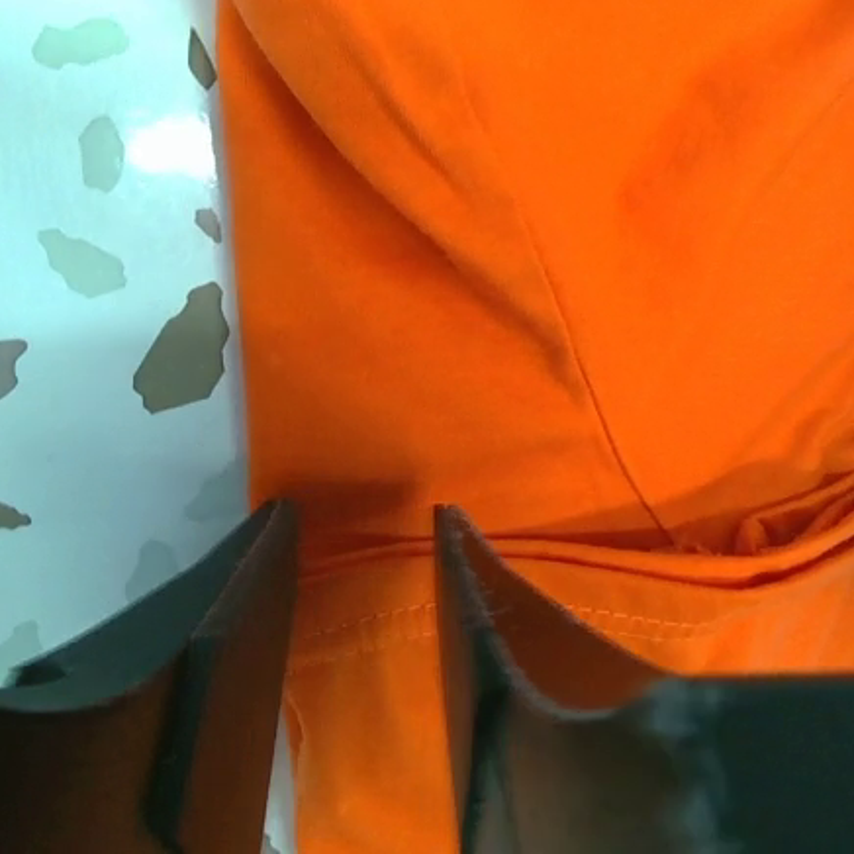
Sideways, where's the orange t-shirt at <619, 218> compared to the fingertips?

Right: 0.054 meters.

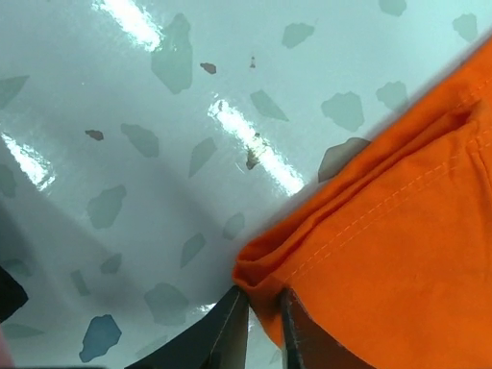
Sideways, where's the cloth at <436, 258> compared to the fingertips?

Right: 0.078 meters.

